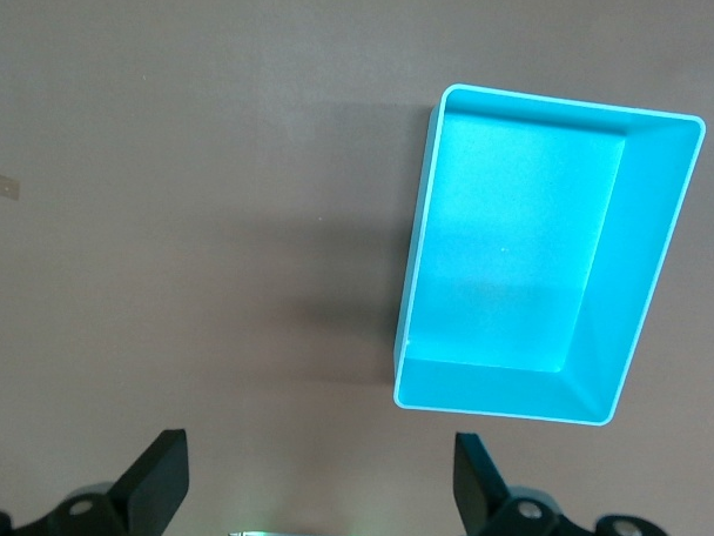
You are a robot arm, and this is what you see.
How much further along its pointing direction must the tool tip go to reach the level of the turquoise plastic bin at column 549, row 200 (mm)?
366 millimetres
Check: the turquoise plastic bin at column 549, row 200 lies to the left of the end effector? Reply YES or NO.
NO
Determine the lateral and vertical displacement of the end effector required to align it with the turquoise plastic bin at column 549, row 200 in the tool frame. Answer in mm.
right 236 millimetres, up 108 millimetres
